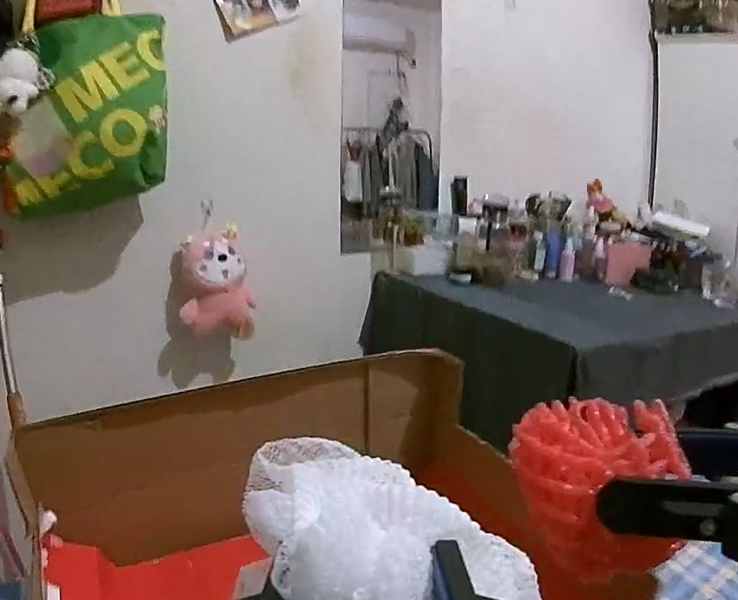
1. In this picture, how far from the camera is pixel (120, 224)? [mm] Roughly is fine.
1089
2. What's the distance from my viewpoint to pixel (82, 501)? [mm] Roughly is fine.
337
3. depth from camera for pixel (299, 273)
[mm] Roughly is fine.
1323
